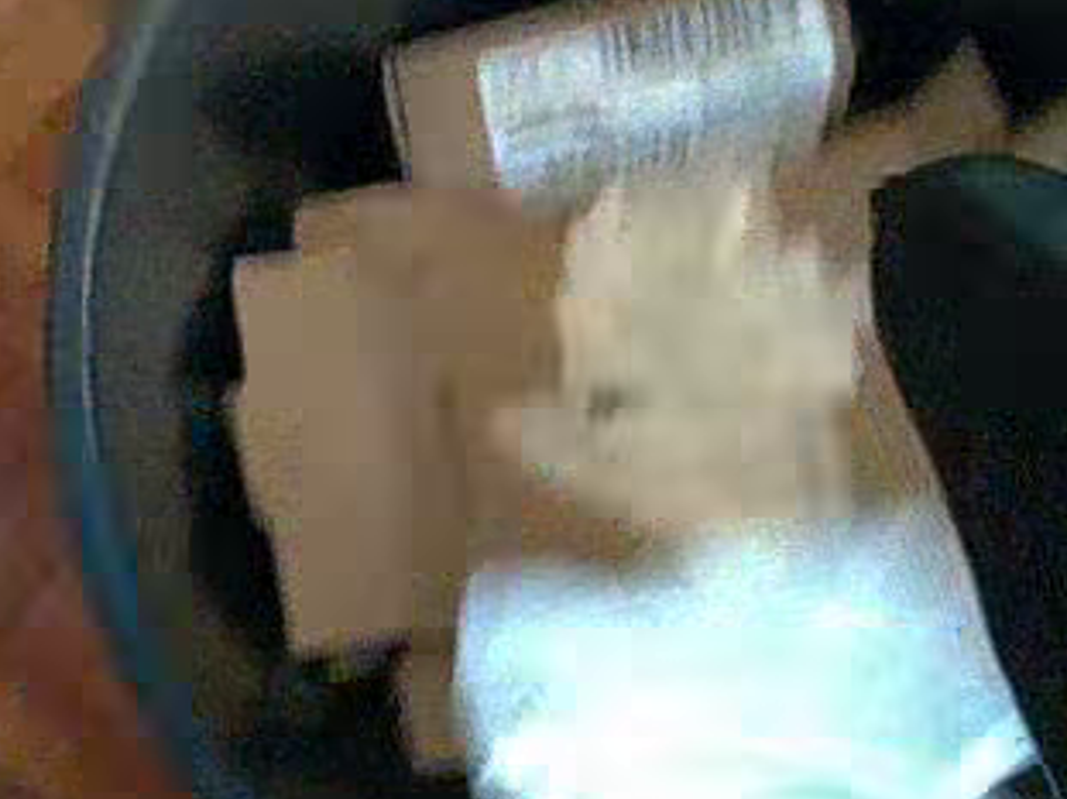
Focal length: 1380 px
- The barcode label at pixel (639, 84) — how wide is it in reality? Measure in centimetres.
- 4.0 centimetres
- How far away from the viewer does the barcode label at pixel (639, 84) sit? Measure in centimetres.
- 35.0 centimetres
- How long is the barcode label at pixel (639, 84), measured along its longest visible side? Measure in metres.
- 0.090 metres
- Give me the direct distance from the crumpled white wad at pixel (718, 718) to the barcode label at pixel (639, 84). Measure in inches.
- 6.2 inches
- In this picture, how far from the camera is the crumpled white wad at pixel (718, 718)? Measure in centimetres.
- 29.6 centimetres
